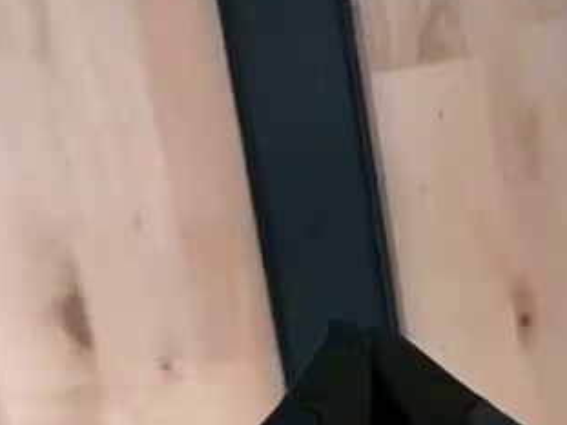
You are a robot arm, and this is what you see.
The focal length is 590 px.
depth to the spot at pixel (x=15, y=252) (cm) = 24.9
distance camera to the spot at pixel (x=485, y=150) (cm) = 24.1
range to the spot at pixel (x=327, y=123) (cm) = 24.3
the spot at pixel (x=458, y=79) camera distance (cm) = 24.1
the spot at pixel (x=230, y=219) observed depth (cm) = 24.6
